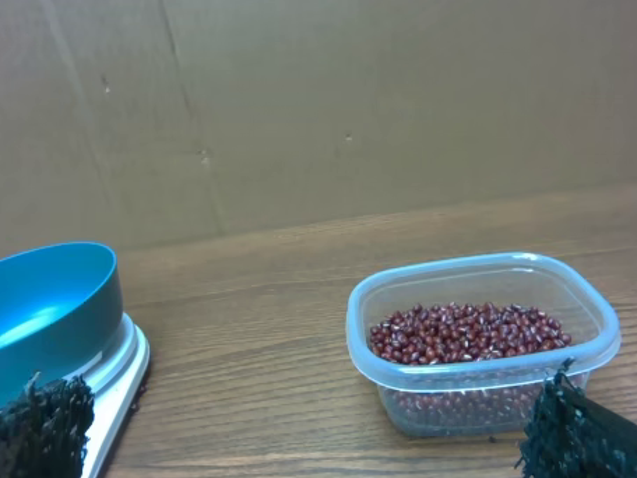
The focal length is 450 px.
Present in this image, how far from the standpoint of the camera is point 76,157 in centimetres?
59.8

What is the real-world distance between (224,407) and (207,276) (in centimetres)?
22.1

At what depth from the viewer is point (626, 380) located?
31.0cm

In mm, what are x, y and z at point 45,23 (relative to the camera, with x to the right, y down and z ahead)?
(-321, -254, 525)

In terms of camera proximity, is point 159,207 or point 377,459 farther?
point 159,207

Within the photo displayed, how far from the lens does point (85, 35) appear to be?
0.531m

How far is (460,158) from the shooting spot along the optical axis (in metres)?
0.594

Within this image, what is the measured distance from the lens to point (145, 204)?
0.627m

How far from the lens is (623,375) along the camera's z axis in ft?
1.029

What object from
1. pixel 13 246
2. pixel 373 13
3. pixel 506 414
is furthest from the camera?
pixel 13 246

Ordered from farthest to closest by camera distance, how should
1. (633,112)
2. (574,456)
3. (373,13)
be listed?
(633,112)
(373,13)
(574,456)

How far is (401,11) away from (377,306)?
0.360 meters

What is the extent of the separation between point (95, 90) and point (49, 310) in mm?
290

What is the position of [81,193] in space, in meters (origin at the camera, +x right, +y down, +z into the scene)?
(-0.327, -0.063, 0.621)

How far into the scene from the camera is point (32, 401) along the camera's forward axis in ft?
0.253

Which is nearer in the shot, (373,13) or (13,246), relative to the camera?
(373,13)

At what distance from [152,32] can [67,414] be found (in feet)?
1.782

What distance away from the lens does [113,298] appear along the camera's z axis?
0.355m

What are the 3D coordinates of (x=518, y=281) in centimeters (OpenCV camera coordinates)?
(15.0, 3.2, 34.0)

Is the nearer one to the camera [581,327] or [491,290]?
[581,327]

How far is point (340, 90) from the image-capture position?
1.826 feet

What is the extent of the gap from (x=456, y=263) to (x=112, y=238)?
505 millimetres

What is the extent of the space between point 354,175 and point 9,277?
402 mm
